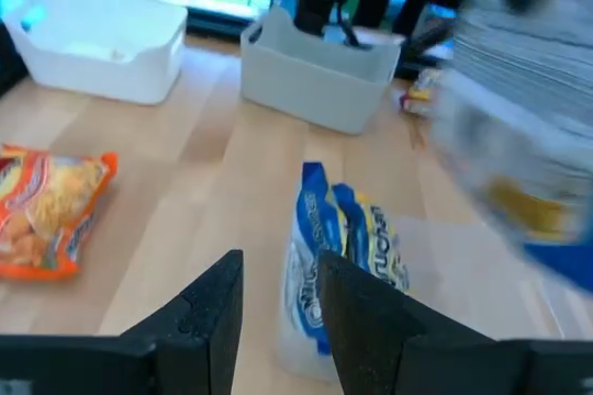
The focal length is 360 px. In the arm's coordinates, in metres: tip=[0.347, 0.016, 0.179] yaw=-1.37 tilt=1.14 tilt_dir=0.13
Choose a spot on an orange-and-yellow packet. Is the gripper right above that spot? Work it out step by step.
Orange-and-yellow packet: pixel (12, 235)
Spot straight below the gripper: below the picture
Gap right in the picture ≈ -0.170 m
Gap up in the picture ≈ 0.108 m
Picture right, in the arm's axes = (cos(yaw), sin(yaw)) = (cos(-1.37), sin(-1.37)) = (0.199, -0.980)
Picture up, in the arm's axes = (-sin(yaw), cos(yaw)) = (0.980, 0.199)
Move = gap right · picture right + gap up · picture up = -0.170 · (0.199, -0.980) + 0.108 · (0.980, 0.199) = (0.072, 0.188) m
New position = tip + move = (0.347, 0.016) + (0.072, 0.188) = (0.419, 0.204) m
Length of the move = √(0.072² + 0.188²) = 0.201 m
Lined up (within 0.02 m)? 0.201 ≥ 0.02, so no
